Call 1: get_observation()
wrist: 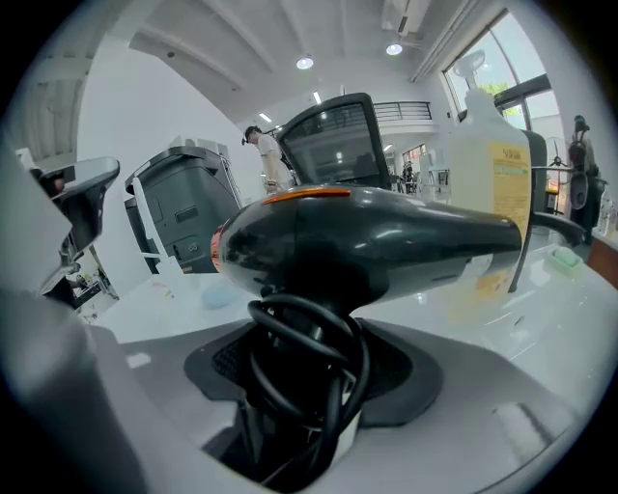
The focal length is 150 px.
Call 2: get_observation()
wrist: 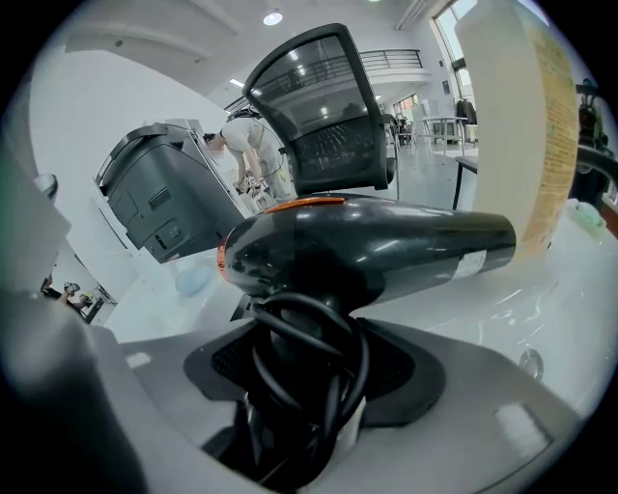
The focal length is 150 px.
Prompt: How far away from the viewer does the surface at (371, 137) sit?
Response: about 0.458 m

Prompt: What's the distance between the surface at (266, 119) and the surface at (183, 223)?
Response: about 0.610 m

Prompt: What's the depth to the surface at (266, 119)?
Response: about 0.528 m

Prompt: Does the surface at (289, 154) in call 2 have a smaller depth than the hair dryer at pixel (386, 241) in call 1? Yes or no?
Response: no

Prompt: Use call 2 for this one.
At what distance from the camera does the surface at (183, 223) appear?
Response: about 0.540 m

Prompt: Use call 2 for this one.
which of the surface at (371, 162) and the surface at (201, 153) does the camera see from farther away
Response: the surface at (201, 153)

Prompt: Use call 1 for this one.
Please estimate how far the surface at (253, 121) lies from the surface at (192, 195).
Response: about 6.871 m

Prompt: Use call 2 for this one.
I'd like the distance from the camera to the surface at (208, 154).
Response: about 0.708 m

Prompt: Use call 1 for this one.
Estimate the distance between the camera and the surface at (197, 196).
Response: about 0.577 m

